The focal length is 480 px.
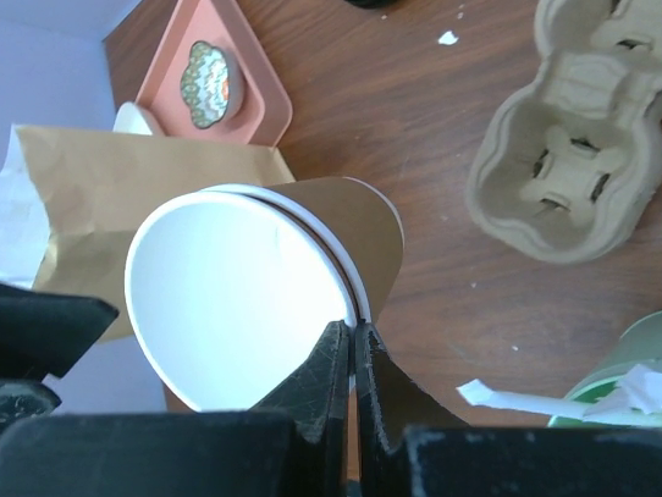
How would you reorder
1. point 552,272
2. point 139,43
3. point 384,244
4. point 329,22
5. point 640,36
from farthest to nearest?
point 139,43 > point 329,22 > point 552,272 > point 640,36 > point 384,244

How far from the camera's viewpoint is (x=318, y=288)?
0.190 meters

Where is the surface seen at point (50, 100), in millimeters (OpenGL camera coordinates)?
(-464, 244, -826)

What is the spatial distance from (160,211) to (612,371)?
21.3cm

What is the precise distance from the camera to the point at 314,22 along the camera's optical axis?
52.7cm

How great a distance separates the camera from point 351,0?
448 millimetres

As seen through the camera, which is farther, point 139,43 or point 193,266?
point 139,43

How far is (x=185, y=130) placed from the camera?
69.3 centimetres

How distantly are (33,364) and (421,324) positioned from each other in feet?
1.064

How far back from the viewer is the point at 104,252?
0.405 m

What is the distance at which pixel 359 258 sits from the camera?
0.145 meters

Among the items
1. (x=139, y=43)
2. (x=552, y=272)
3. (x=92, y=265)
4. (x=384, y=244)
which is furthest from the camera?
(x=139, y=43)

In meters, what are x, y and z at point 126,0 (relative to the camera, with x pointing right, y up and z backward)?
(-0.322, 0.390, -0.786)

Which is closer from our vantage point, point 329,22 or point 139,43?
point 329,22

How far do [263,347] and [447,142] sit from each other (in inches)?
11.95

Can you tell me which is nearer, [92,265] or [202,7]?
[92,265]

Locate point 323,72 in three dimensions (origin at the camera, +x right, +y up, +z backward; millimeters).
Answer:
(-8, 189, -525)

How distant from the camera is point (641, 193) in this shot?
0.268m

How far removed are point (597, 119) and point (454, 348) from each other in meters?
0.241

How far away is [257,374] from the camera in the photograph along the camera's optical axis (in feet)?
0.614

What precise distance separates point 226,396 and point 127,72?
2.621 feet

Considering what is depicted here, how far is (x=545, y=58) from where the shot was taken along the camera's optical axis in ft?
0.977

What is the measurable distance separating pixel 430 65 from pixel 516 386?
0.296m
